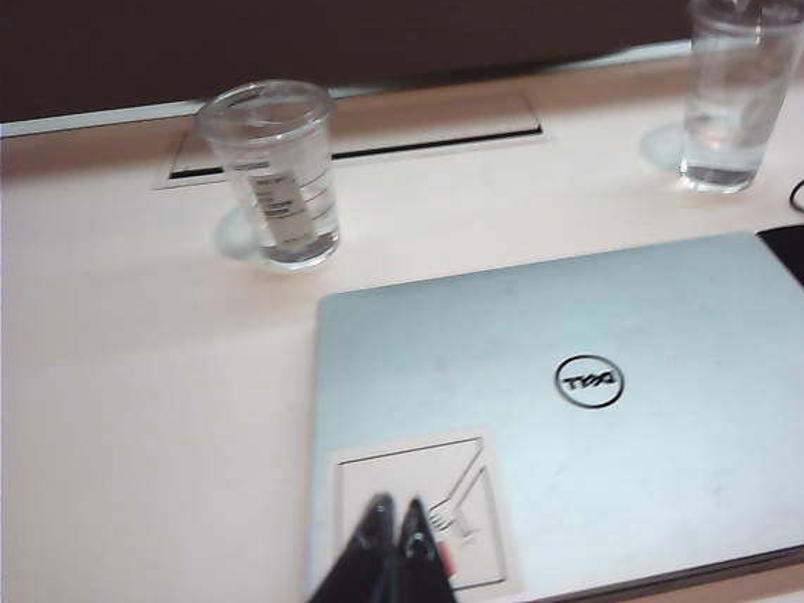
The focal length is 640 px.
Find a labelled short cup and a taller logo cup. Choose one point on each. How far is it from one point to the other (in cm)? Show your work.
Labelled short cup: pixel (272, 173), depth ~ 44.6 cm
Taller logo cup: pixel (738, 83), depth ~ 48.7 cm
Gap across the image ~ 34.9 cm
Depth gap = 48.7 - 44.6 = 4.1 cm
Straight-line distance = sqrt(gap across the image**2 + depth gap**2) = sqrt(34.9**2 + 4.1**2) = 35.1 cm
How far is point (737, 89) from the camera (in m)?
0.490
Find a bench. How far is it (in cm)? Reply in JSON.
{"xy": [127, 392], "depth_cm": 42.0}
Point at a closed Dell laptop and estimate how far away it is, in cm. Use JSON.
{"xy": [607, 405], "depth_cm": 36.4}
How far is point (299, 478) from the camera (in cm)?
36.2
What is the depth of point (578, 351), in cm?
39.7
